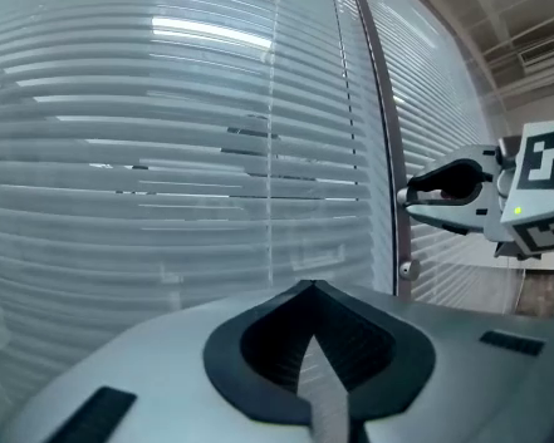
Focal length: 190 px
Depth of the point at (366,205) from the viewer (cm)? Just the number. 21.6
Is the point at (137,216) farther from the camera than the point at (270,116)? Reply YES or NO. NO
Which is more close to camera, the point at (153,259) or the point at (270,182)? point at (153,259)
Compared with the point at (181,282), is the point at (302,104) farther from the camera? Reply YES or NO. YES
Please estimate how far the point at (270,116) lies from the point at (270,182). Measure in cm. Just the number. 7.0
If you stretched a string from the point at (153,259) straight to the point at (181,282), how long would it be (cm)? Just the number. 3.0
